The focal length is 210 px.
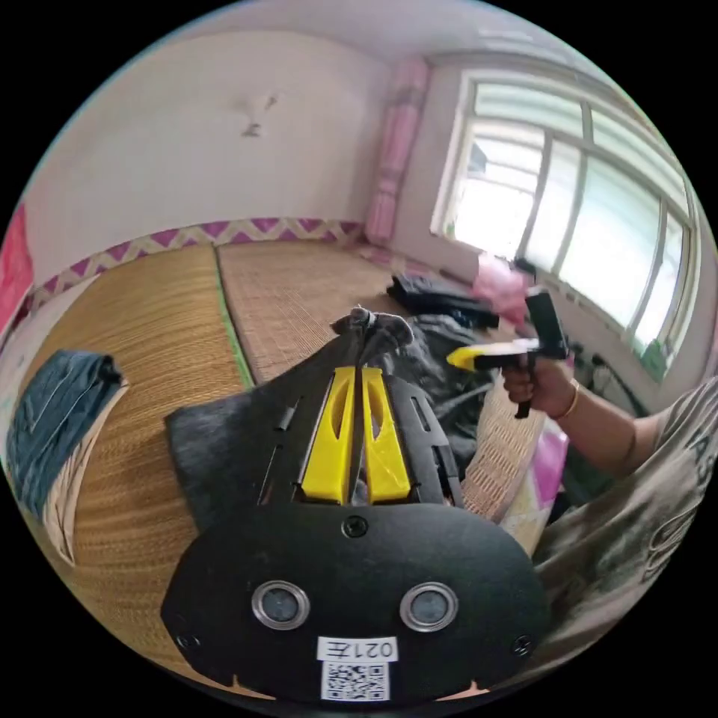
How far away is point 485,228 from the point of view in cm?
165.7

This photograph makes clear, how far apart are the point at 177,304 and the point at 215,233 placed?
1570mm

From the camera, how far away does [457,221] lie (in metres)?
1.814

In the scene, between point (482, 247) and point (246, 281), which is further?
point (482, 247)

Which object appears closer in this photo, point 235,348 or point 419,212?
point 235,348

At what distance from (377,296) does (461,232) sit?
1.663 m

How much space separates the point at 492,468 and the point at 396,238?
2592mm

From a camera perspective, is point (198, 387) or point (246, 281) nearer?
point (198, 387)

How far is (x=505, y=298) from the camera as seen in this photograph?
1.277 meters

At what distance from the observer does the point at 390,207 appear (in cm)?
204.7

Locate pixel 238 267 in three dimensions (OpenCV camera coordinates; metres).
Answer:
(-0.753, -0.618, 1.092)

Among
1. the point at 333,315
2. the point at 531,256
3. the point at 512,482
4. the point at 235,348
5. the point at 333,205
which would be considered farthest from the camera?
the point at 333,205

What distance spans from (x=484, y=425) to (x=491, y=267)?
1.352 meters

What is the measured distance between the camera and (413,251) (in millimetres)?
2192

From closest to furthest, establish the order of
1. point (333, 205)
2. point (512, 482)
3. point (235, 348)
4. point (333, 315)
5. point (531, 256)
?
point (512, 482)
point (235, 348)
point (333, 315)
point (531, 256)
point (333, 205)

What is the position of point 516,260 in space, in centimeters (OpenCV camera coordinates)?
(141.0, -96.5, 145.7)

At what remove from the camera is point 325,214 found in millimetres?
2105

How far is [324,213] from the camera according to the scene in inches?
82.35

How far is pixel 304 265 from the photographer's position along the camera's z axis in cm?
127.1

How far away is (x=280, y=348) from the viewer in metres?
0.574

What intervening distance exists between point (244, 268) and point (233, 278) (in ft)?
0.677

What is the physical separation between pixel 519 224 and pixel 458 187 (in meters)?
0.738

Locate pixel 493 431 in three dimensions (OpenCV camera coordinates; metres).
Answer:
(0.356, 0.172, 0.483)
